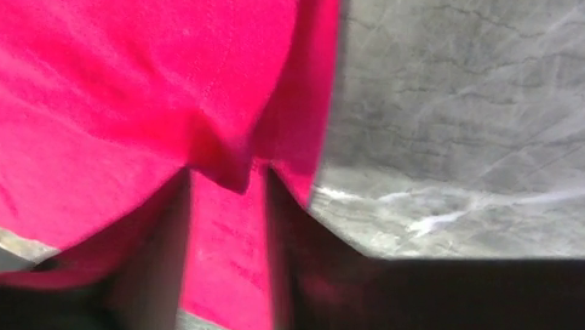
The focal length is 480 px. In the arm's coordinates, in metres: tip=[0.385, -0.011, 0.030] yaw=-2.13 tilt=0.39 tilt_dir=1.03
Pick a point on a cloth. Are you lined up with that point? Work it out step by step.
Cloth: pixel (64, 11)
Going straight down, the gripper lands at: (236, 157)
Error right in the image ~ -0.057 m
Error up in the image ~ 0.037 m
Image right, in the arm's axes = (cos(yaw), sin(yaw)) = (cos(-2.13), sin(-2.13)) = (-0.531, -0.848)
Image up, in the arm's axes = (-sin(yaw), cos(yaw)) = (0.848, -0.531)
Move = error right * image right + error up * image up = -0.057 * (-0.531, -0.848) + 0.037 * (0.848, -0.531) = (0.062, 0.029) m
Target = tip + move = (0.385, -0.011) + (0.062, 0.029) = (0.447, 0.018) m
Length of the move = sqrt(0.062**2 + 0.029**2) = 0.068 m
Lined up (within 0.02 m)? 0.068 >= 0.02, so no
